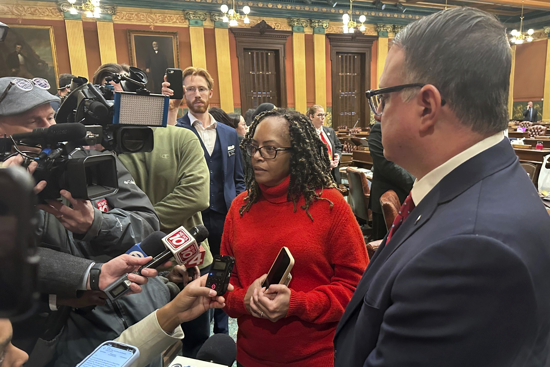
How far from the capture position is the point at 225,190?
2.50 meters

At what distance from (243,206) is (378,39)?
12.7m

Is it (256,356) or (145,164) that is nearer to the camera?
(256,356)

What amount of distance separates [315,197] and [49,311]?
93cm

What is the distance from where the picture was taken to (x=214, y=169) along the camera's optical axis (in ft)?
8.40

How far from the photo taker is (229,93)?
10898 mm

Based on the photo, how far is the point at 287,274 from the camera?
1164 mm

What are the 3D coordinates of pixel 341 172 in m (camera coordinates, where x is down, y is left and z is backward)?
(-0.19, -1.17, -6.09)

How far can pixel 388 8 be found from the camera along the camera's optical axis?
39.7 ft

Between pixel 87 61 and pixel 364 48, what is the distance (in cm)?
887

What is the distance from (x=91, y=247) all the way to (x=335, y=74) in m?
12.0

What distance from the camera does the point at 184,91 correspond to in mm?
2746

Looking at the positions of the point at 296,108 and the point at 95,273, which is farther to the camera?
the point at 296,108

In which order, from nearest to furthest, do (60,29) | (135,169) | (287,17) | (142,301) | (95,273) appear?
(95,273)
(142,301)
(135,169)
(60,29)
(287,17)

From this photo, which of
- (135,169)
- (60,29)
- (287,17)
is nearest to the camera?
(135,169)

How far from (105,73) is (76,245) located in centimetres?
139

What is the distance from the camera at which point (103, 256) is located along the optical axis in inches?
48.3

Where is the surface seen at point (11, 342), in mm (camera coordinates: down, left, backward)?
(179, 297, -392)

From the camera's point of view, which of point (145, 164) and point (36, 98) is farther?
point (145, 164)

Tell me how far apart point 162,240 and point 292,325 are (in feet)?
1.91

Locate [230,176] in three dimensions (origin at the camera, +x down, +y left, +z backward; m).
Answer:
(-0.05, 0.33, -2.59)

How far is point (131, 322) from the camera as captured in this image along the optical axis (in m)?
1.20

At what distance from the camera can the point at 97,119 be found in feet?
3.55
